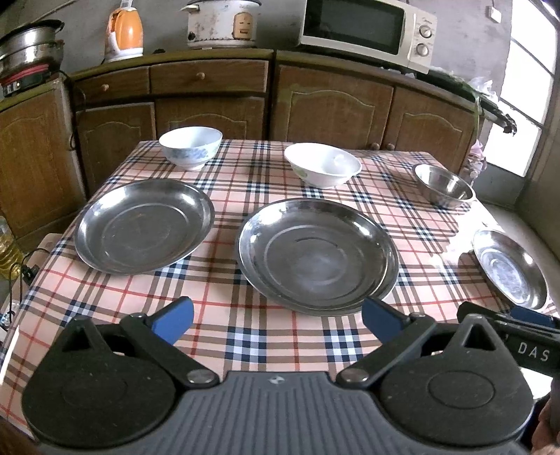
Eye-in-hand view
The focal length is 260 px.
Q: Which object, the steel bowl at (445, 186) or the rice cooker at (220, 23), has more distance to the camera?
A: rice cooker
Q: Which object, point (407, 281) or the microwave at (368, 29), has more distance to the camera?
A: microwave at (368, 29)
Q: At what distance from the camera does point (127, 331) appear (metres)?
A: 0.078
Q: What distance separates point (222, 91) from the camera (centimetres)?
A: 68.2
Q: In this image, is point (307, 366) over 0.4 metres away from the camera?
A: nope
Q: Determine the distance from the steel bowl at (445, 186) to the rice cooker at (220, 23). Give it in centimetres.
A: 86.6
